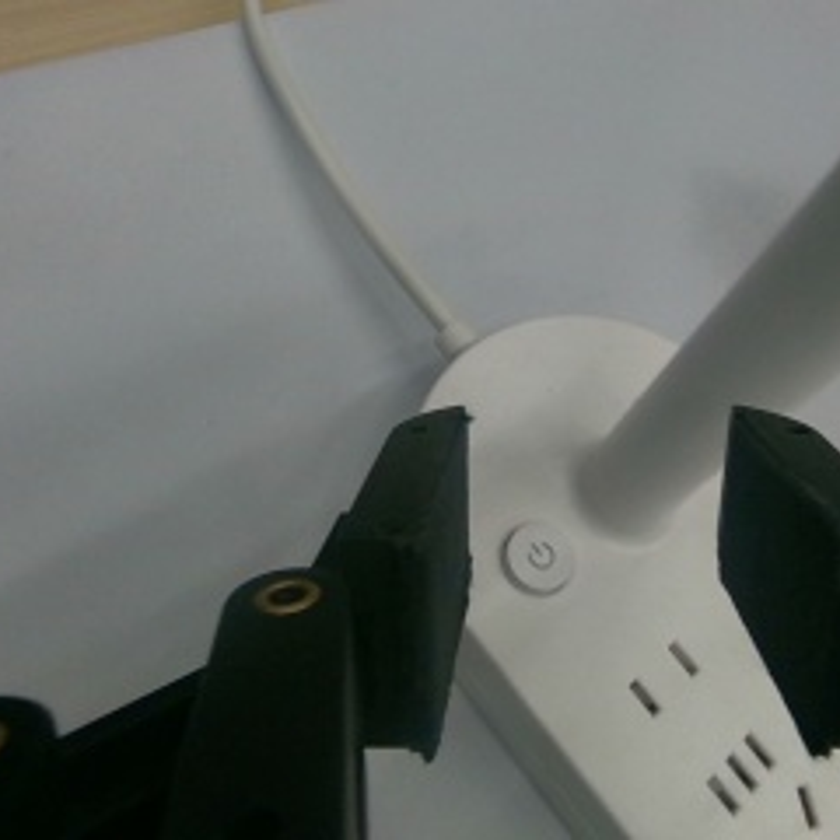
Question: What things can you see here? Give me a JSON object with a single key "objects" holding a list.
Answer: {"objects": ["white base with outlet slots", "round power button", "white post", "white cable", "black gripper jaws", "pale work surface", "strip of light wood"]}

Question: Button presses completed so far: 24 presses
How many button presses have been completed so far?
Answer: So far, 24 presses have been completed.

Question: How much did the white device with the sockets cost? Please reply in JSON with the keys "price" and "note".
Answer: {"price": null, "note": "The photo doesn't show what it cost, so I can't tell."}

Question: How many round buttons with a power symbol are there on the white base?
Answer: There is one round button with a power symbol.

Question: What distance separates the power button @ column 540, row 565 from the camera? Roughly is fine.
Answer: 16 cm

